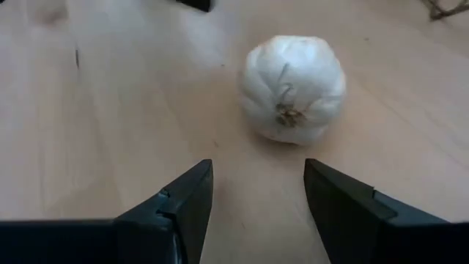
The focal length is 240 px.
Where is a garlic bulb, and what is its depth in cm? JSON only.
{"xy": [294, 76], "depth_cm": 8.5}
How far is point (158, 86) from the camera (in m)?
0.165
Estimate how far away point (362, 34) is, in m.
0.140
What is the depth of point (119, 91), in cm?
17.4
